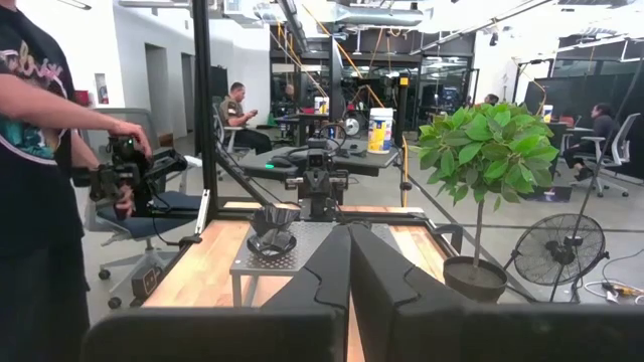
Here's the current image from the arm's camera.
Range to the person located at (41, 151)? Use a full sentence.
The distance from the camera to the person located at (41, 151) is 69 centimetres.
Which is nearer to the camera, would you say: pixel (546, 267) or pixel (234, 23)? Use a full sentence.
Pixel (546, 267) and pixel (234, 23) differ in depth, and the closer of them is pixel (546, 267).
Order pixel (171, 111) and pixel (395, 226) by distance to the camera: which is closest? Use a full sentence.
Out of pixel (171, 111) and pixel (395, 226), closest to the camera is pixel (395, 226).
